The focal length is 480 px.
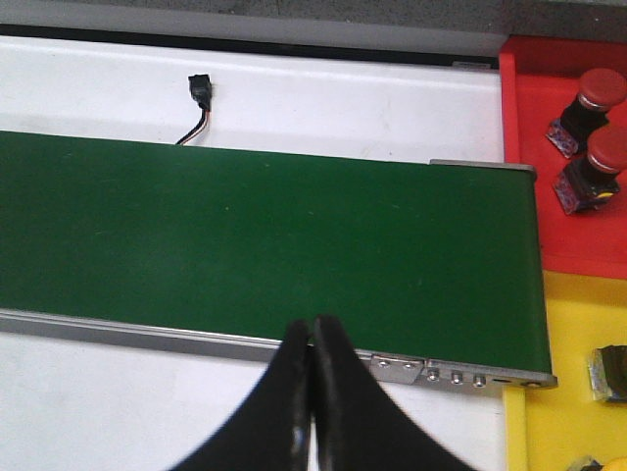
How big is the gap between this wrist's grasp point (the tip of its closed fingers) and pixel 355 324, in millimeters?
205

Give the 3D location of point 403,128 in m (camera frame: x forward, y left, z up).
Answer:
(0.475, -0.091, 0.094)

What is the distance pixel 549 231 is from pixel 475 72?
7.47 inches

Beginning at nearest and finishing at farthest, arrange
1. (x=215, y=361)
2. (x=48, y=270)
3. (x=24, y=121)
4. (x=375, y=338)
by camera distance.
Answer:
1. (x=375, y=338)
2. (x=48, y=270)
3. (x=215, y=361)
4. (x=24, y=121)

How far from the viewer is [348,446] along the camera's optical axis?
6.5 centimetres

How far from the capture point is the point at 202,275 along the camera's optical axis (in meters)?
0.339

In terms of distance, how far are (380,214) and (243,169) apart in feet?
0.369

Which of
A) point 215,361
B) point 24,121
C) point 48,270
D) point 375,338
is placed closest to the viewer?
point 375,338

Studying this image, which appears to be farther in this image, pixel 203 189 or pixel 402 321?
pixel 203 189

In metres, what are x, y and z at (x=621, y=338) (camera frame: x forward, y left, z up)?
(0.366, -0.234, -0.085)

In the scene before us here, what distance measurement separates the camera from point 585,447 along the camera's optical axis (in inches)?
13.08

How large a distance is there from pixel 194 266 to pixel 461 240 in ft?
0.622

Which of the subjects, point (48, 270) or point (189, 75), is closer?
point (48, 270)

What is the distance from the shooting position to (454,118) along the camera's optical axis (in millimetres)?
477

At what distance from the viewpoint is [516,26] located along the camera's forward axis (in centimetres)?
44.0

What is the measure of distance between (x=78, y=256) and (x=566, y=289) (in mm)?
366

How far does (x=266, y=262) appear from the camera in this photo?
0.341m

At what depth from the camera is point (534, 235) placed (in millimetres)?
339

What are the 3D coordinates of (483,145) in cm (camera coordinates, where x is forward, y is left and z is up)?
(46.0, -16.4, 7.4)

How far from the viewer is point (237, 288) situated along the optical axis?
13.10 inches

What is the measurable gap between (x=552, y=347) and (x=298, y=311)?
0.197 m

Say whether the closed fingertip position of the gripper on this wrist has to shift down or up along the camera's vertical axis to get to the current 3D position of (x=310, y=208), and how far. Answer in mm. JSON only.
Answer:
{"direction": "up", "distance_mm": 44}

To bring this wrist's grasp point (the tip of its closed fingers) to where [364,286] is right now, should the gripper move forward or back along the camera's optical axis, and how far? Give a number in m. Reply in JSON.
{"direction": "forward", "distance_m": 0.212}

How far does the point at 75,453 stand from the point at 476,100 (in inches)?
18.23

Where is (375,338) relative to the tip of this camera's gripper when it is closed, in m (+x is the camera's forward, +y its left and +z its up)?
(0.195, -0.039, -0.041)

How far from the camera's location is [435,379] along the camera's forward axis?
1.017 feet

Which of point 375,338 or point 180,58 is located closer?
point 375,338
